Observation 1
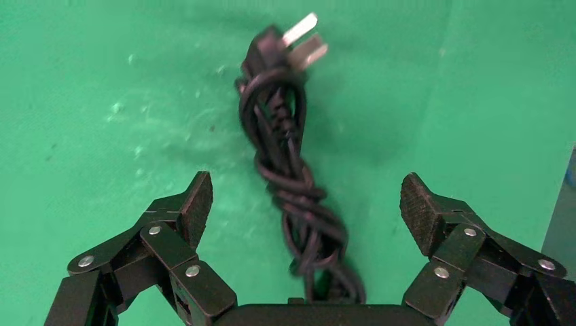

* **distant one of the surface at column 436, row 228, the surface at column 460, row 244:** the surface at column 436, row 228
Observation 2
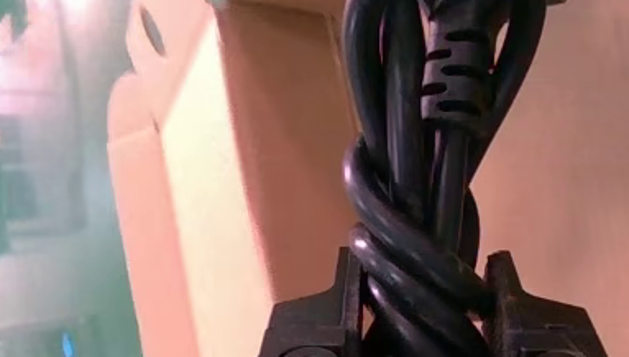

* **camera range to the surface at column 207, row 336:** 33.5 cm
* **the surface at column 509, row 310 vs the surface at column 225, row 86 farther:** the surface at column 225, row 86
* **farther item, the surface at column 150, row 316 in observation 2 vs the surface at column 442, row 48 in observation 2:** the surface at column 150, row 316 in observation 2
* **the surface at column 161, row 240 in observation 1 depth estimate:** 9.9 cm
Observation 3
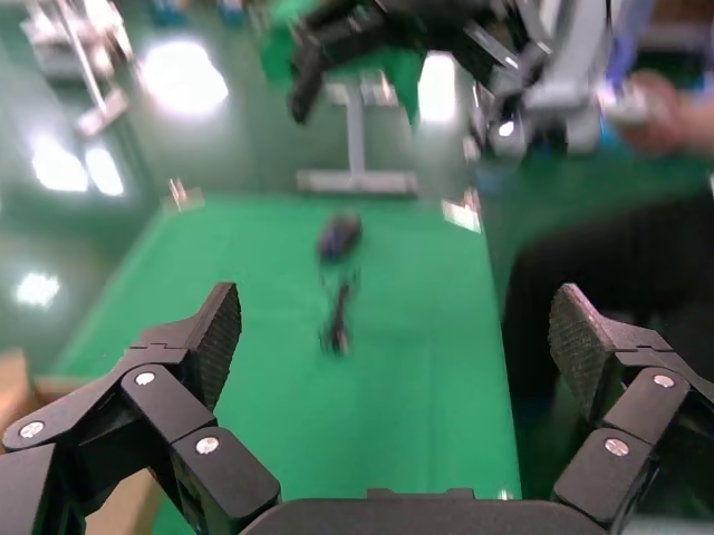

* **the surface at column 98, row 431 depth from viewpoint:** 9.6 cm
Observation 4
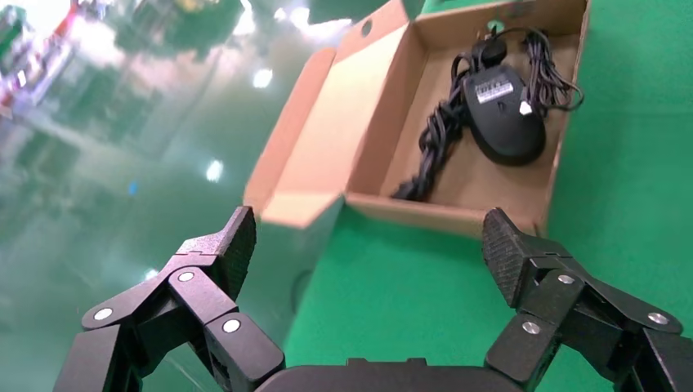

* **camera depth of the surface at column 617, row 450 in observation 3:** 8.2 cm
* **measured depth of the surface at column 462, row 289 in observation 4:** 29.3 cm
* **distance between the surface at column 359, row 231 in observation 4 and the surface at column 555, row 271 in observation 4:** 26.3 cm
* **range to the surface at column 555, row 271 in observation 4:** 10.8 cm
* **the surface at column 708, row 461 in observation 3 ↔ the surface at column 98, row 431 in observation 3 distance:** 12.3 cm
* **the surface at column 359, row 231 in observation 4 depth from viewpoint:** 36.6 cm
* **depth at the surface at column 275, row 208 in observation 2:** 23.3 cm
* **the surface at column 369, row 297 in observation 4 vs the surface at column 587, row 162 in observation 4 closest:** the surface at column 587, row 162 in observation 4
